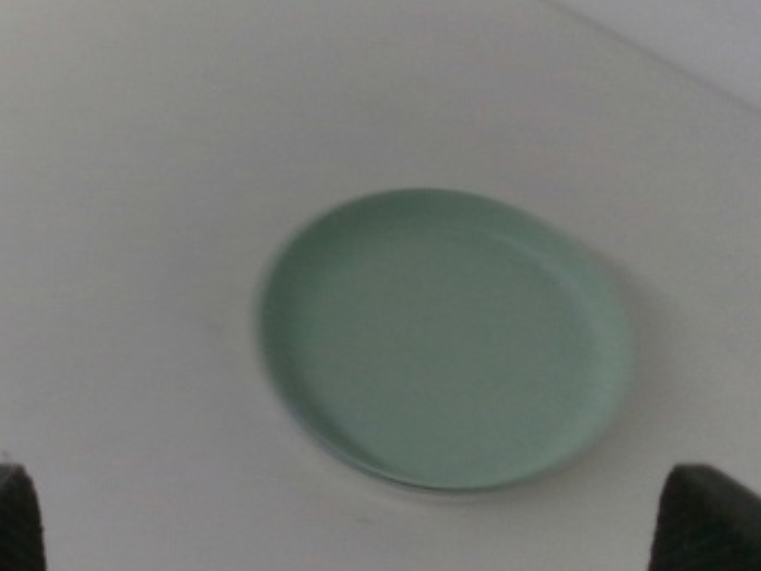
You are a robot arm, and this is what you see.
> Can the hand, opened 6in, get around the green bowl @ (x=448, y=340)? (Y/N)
N
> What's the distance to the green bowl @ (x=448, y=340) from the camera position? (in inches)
20in
